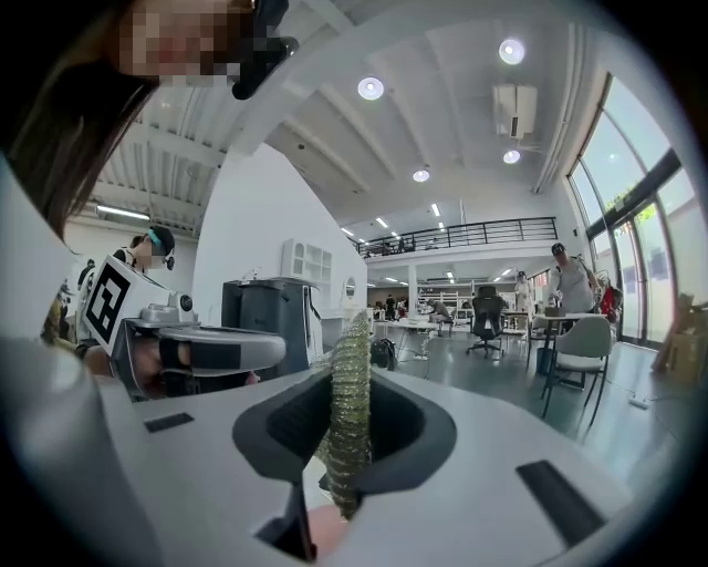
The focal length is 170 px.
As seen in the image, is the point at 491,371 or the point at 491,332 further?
the point at 491,332

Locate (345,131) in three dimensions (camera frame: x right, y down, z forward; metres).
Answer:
(-0.143, -4.701, 3.950)

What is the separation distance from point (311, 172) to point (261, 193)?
14.492 ft

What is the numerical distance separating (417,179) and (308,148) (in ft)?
12.012

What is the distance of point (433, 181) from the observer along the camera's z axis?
5.120 m

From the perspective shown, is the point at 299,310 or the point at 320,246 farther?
the point at 320,246

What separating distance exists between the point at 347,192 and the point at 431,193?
3.392 meters

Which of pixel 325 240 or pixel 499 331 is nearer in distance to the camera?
pixel 499 331

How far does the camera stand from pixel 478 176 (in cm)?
428.1

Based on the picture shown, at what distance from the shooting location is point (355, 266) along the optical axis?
167.71 inches

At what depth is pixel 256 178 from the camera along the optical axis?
6.611ft

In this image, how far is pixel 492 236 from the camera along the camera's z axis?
4.342 meters

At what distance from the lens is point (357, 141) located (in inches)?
168.69

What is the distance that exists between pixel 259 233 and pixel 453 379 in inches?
123.27

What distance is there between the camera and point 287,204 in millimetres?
2575

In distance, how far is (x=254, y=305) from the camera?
1170mm

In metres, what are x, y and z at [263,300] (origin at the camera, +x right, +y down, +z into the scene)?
(-0.646, 0.110, 1.155)
